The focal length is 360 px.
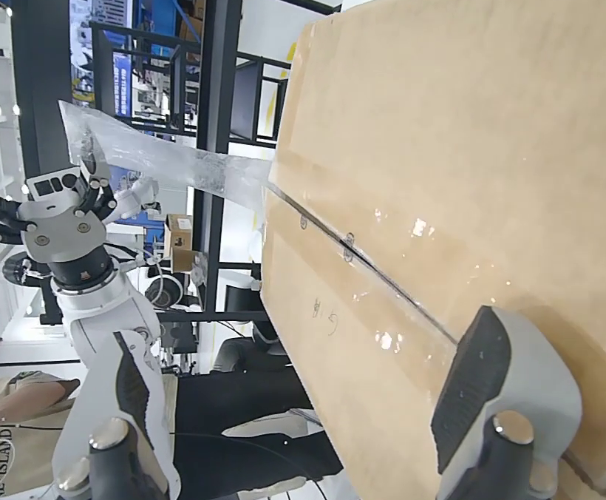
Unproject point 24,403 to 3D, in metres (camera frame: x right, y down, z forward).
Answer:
(-0.654, 0.359, 0.816)

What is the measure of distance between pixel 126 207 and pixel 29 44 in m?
0.933

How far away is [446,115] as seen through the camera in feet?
0.436

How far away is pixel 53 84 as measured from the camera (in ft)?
2.353

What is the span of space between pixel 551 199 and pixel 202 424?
96.8 cm

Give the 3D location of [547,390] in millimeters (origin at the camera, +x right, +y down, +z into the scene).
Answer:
(54, 31, 72)

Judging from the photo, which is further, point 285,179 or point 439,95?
point 285,179

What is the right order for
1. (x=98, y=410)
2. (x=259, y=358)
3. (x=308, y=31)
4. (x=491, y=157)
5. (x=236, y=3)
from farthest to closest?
(x=259, y=358)
(x=236, y=3)
(x=308, y=31)
(x=491, y=157)
(x=98, y=410)

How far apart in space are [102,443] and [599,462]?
0.117m

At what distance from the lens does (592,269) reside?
0.084 m

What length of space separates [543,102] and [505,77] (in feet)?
0.056

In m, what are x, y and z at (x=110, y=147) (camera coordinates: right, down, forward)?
(-0.178, -0.093, 0.347)

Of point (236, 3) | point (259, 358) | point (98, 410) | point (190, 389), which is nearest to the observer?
point (98, 410)

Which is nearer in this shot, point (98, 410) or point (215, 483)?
point (98, 410)

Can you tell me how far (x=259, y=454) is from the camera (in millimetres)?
886

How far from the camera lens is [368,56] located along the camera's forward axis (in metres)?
0.181

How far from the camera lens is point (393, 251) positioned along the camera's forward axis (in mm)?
157

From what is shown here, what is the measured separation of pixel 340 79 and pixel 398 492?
0.215 m

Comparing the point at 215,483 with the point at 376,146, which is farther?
the point at 215,483

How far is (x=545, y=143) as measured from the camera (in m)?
0.098

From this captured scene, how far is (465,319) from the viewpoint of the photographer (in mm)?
120

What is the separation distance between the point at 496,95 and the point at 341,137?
0.325 ft

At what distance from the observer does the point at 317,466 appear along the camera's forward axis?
0.941 meters
